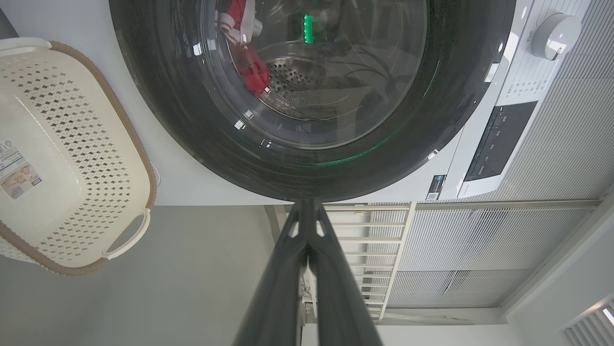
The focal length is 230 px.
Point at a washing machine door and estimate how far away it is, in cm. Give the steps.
Position in the image: (168, 96)
Endpoints: (147, 100), (478, 100)
Size in the image = 478 - 147 = 331 px
True size: about 45.0 cm
Distance = focal length * true size / size in the image = 230 * 45.0 / 331 = 31.3 cm
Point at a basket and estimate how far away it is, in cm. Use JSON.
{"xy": [138, 144], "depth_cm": 42.1}
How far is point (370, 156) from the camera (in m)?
0.376
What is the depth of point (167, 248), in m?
0.663
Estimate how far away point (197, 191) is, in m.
0.494
